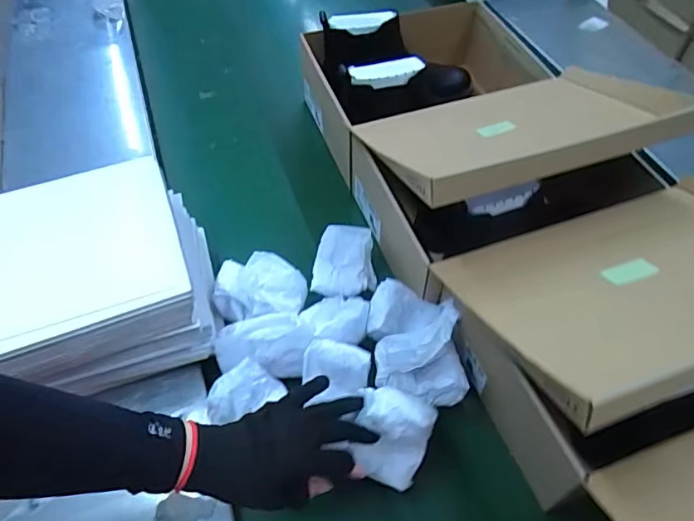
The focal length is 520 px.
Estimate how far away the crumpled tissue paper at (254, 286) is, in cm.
64.7
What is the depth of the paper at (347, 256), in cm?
69.5
